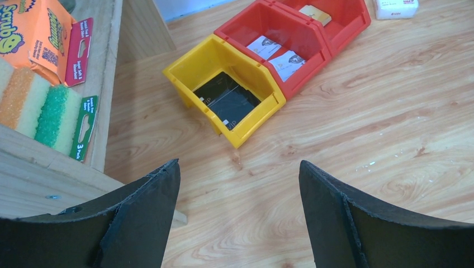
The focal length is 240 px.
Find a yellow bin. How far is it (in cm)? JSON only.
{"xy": [214, 57], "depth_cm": 46.3}
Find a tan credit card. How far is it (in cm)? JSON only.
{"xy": [314, 11], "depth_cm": 51.1}
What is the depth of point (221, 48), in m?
0.432
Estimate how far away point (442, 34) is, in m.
0.454
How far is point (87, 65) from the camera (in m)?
0.240
